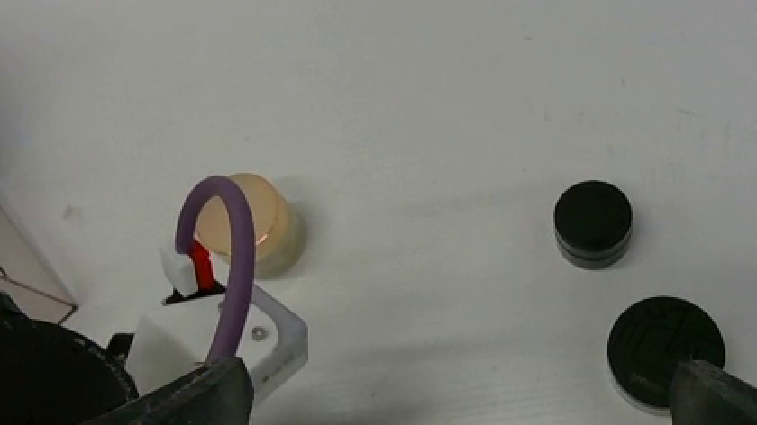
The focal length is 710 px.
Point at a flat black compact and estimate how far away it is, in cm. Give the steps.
Pixel: (665, 350)
Endpoints: (617, 384), (705, 312)
Apparent size = sqrt((705 - 617)^2 + (384 - 312)^2) = 114 px
Actual size: about 6.2 cm
Distance = focal length * actual size / apparent size = 710 * 6.2 / 114 = 38.6 cm
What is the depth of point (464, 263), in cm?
44.6
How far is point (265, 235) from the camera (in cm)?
43.1
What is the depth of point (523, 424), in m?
0.407
